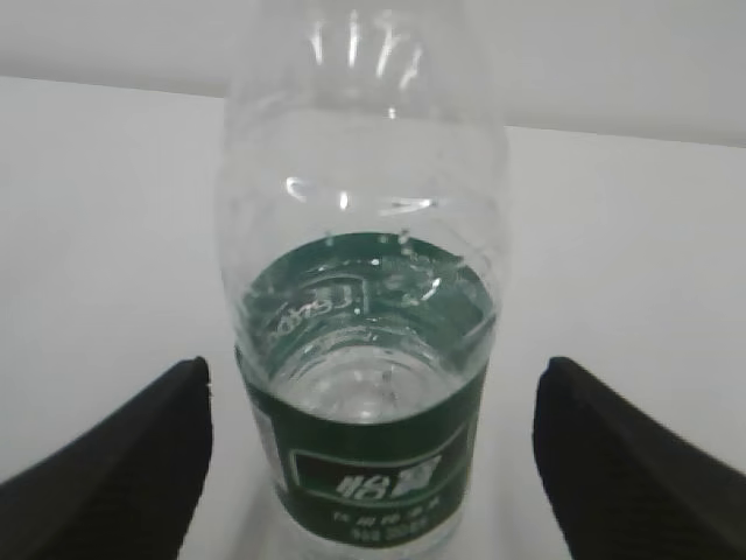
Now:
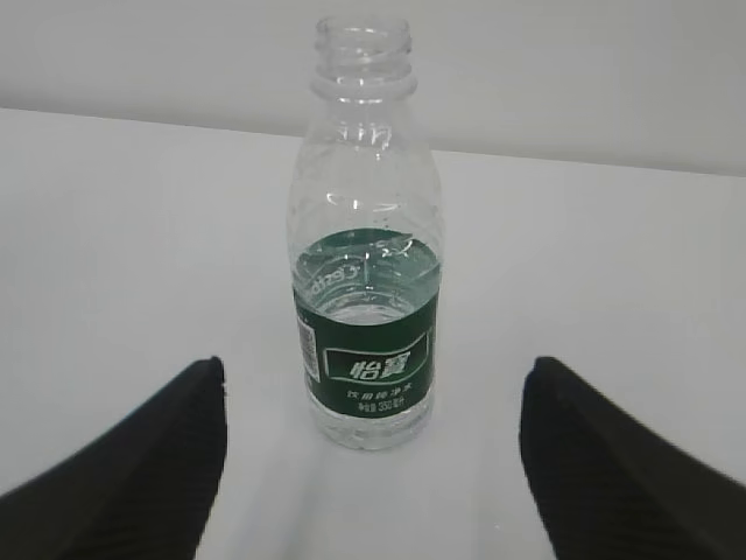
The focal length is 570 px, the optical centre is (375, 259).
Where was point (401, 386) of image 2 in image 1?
[424, 504]
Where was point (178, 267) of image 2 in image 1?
[112, 273]
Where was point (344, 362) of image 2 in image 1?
[326, 473]
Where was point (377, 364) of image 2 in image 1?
[383, 479]
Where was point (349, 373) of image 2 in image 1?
[334, 490]
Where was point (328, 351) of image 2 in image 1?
[297, 455]
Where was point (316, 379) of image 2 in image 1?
[282, 487]
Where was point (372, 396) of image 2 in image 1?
[375, 520]
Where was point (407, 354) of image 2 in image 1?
[436, 459]
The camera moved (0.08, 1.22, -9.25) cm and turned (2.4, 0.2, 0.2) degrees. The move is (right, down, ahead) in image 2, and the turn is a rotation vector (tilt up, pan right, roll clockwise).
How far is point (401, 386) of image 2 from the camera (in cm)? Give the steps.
In image 1: (424, 504)
Lens distortion: small
Corrected for the turn = (424, 504) rotated by (-2.4, -0.2, -0.2) degrees = (424, 533)
Parallax in y = 533 - 386 = 147 px
Pixels from centre = 533 - 259 = 274 px
Depth = (focal length × move down - pixels from centre × move ahead) / parallax = (570 × 1.22 - 274 × (-9.25)) / 147 = (695.4 - (-2534.5)) / 147 = 3229.9 / 147 = 22.0 cm
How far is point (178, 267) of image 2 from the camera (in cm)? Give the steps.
In image 1: (112, 273)
Lens distortion: small
Corrected for the turn = (112, 273) rotated by (-2.4, -0.2, -0.2) degrees = (109, 298)
Parallax in x = 109 - 178 = -69 px
Pixels from centre = 109 - 375 = -266 px
Depth = (focal length × move right - pixels from centre × move ahead) / parallax = (570 × 0.08 - (-266) × (-9.25)) / (-69) = (45.6 - 2460.5) / (-69) = -2414.9 / (-69) = 35.0 cm
